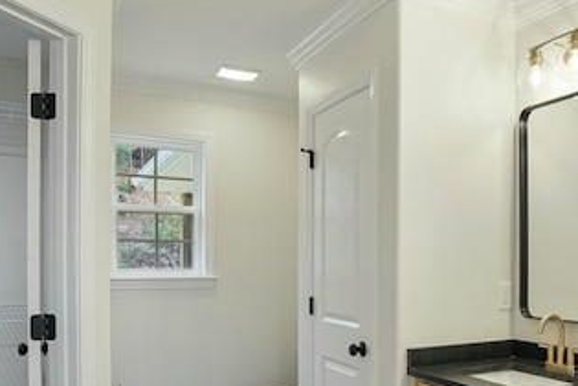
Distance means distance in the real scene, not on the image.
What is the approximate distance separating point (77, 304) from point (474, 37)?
1.87 meters

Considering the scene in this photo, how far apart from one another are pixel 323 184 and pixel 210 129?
1.33 meters

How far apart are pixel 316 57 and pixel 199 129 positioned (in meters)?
1.21

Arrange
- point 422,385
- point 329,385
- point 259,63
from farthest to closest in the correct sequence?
point 259,63
point 329,385
point 422,385

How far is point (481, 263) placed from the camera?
2.40 meters

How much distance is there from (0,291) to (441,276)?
2.53 meters

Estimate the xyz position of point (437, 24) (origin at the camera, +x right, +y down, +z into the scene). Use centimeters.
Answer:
(62, -69, 243)

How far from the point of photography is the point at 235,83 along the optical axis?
3.98 m

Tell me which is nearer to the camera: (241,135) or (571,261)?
(571,261)

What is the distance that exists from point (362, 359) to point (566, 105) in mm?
1370

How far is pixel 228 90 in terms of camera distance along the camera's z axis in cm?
410

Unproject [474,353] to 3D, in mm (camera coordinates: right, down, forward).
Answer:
(790, 685, 2334)

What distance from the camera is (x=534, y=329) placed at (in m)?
2.32

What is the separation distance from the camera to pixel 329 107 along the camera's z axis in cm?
294

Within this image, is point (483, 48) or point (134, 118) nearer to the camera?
point (483, 48)

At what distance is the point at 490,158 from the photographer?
2.46 m

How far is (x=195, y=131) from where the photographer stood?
4.03 metres

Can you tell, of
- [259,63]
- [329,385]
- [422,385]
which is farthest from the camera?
[259,63]

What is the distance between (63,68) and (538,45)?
1799mm

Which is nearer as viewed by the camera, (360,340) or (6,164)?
(360,340)

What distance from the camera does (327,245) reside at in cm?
291

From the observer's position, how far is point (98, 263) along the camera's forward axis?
220 centimetres

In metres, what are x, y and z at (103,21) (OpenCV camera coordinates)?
(-0.63, -0.59, 2.32)
